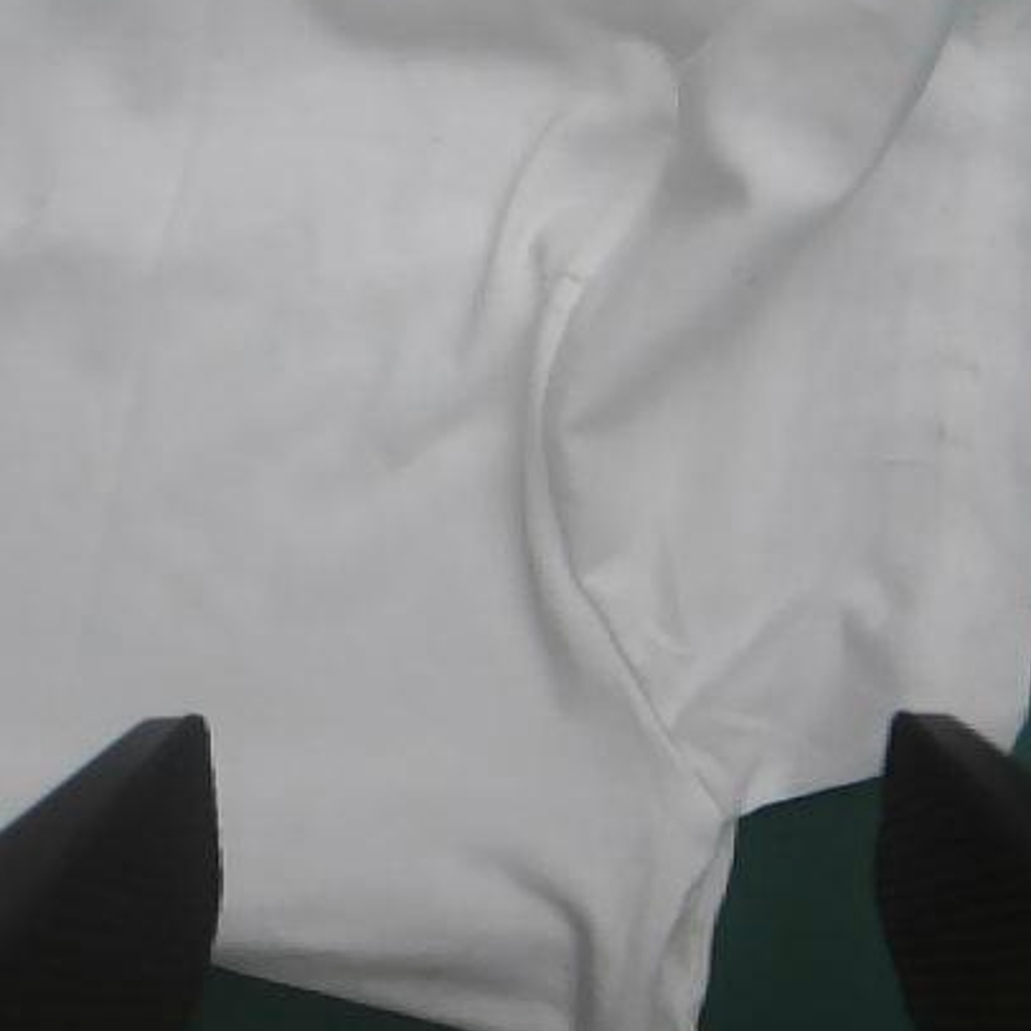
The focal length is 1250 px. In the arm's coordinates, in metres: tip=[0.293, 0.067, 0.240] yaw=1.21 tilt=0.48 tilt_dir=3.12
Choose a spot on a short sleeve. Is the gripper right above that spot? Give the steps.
Short sleeve: at (834, 432)
Spot straight below the gripper: (649, 682)
Error right in the picture ≈ 0.040 m
Error up in the picture ≈ 0.056 m
Picture right, in the arm's axes = (cos(yaw), sin(yaw)) = (cos(1.21), sin(1.21)) = (0.353, 0.936)
Picture up, in the arm's axes = (-sin(yaw), cos(yaw)) = (-0.936, 0.353)
Move = error right · picture right + error up · picture up = 0.040 · (0.353, 0.936) + 0.056 · (-0.936, 0.353) = (-0.038, 0.057) m
Goal = tip + move = (0.293, 0.067) + (-0.038, 0.057) = (0.255, 0.124) m
Length of the move = √((-0.038)² + 0.057²) = 0.069 m
Lined up (within 0.02 m)? 0.069 ≥ 0.02, so no
